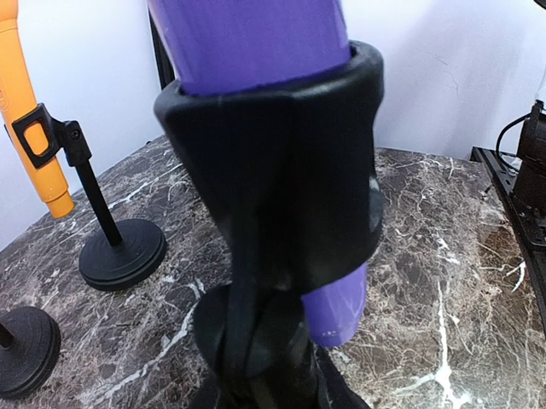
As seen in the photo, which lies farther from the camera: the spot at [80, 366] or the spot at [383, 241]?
The spot at [383, 241]
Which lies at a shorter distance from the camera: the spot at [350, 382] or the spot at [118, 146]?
The spot at [350, 382]
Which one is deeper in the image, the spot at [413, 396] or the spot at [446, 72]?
The spot at [446, 72]
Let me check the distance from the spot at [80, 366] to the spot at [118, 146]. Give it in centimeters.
51.4 cm
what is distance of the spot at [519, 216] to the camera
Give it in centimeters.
29.1 cm
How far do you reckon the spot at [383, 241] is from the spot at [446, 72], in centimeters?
38.8 cm
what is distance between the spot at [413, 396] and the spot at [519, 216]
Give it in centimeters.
29.6 cm
